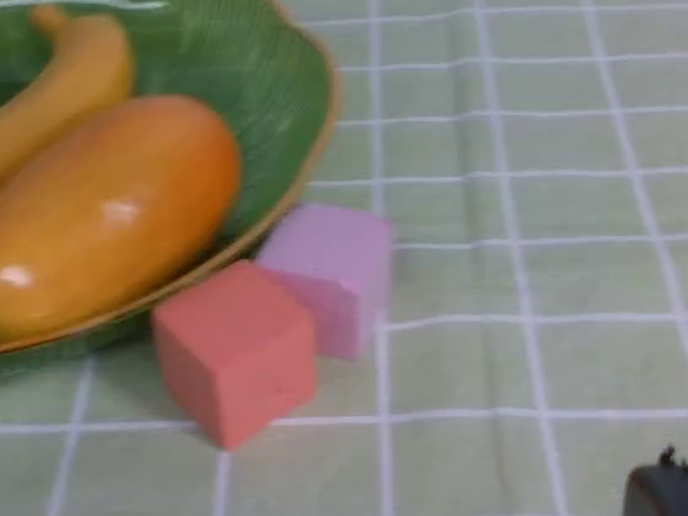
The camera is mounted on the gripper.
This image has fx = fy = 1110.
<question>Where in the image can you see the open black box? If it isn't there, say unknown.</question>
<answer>unknown</answer>
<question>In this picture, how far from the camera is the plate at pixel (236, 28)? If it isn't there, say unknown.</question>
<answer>18.2 in</answer>
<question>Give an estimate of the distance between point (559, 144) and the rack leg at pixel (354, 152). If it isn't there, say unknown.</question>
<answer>unknown</answer>
